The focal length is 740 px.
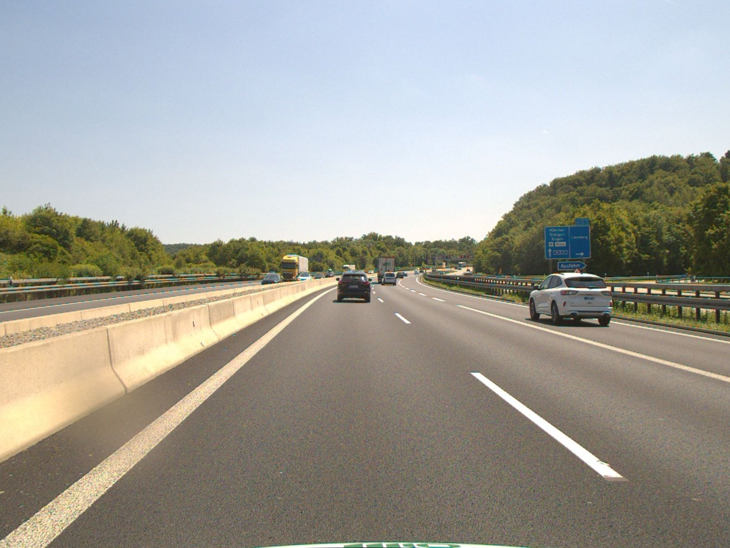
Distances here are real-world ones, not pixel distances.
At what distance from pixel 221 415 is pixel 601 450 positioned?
3.89 metres

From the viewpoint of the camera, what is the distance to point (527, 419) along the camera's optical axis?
26.0ft

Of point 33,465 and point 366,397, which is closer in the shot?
point 33,465

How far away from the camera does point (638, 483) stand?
5.59m

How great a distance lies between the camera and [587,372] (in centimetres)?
1192

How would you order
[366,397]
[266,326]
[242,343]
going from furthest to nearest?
[266,326], [242,343], [366,397]

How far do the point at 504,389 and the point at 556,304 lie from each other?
49.8 ft

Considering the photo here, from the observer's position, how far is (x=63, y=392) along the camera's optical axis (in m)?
7.49

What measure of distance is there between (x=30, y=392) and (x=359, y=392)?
4.15 m

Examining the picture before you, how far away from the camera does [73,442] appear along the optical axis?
21.8 ft

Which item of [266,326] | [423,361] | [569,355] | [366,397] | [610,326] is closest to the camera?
[366,397]

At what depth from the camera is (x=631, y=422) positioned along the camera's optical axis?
25.6 ft

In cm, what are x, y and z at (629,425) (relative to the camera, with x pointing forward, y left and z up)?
(782, -280, -153)

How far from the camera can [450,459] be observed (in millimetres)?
6252

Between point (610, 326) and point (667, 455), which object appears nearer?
point (667, 455)

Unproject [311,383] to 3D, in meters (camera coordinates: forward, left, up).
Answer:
(10.35, 0.75, -1.47)

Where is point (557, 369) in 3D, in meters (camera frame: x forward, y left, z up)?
(12.38, -3.23, -1.52)

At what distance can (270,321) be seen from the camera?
2327cm

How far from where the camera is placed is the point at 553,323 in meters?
24.8

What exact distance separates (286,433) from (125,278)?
187 ft

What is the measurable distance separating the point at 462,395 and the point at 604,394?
1881mm

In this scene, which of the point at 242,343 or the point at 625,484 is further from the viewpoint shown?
the point at 242,343

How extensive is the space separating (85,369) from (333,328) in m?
12.7
